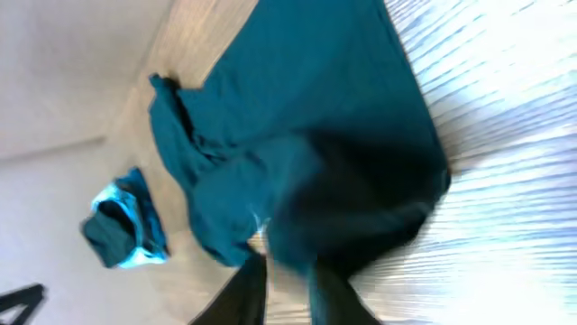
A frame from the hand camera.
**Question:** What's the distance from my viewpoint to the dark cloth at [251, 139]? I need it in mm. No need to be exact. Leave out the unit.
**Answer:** 429

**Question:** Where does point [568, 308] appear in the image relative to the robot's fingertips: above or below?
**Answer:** below

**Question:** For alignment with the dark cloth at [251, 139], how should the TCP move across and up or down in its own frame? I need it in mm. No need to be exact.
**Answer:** 54 left, 78 down

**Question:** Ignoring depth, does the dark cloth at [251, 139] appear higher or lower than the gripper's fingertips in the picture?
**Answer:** higher

